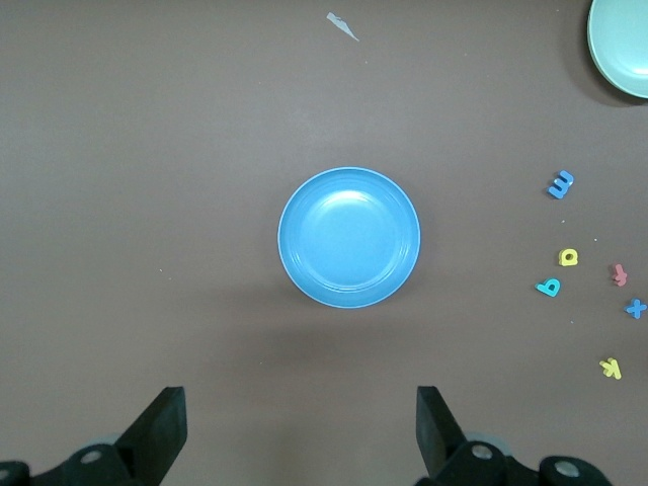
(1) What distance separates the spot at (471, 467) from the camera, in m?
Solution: around 0.098m
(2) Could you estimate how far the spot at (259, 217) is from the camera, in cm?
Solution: around 56.5cm
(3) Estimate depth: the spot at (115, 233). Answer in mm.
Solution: around 566mm
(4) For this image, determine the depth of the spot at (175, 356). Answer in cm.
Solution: around 59.1cm
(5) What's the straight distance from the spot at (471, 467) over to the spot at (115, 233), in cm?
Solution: around 58.5cm
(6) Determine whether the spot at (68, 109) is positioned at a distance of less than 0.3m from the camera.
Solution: no
